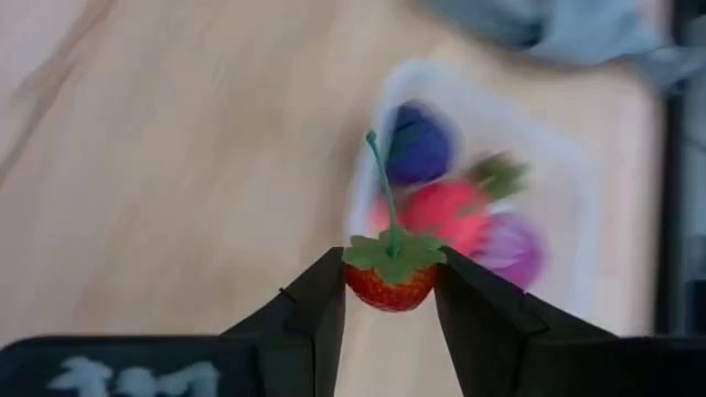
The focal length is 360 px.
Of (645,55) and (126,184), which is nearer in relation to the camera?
(126,184)

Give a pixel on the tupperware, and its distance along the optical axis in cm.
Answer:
(574, 237), 31.2 cm

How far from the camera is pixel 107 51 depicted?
181 mm

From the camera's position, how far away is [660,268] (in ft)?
1.140

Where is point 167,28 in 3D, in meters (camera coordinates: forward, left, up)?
(0.195, 0.103, 0.095)

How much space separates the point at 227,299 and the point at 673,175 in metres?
0.448

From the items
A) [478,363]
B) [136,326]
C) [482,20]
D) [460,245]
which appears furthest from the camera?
[482,20]

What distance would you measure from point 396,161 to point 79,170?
15.7cm

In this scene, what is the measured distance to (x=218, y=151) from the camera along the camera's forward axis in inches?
7.77

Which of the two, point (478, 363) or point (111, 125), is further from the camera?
point (111, 125)

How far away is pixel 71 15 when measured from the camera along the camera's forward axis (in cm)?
17.7

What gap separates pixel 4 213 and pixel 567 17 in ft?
1.287

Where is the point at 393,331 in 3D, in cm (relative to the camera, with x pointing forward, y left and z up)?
(22.5, -2.5, -8.2)

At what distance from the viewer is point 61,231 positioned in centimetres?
16.3

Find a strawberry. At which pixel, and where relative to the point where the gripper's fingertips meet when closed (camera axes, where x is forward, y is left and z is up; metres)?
[389, 277], offset (-0.019, 0.002, -0.001)

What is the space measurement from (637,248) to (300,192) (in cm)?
34.2

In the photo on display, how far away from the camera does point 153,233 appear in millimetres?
178

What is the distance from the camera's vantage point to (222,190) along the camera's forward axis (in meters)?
0.195

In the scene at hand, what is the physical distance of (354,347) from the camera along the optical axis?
0.213m
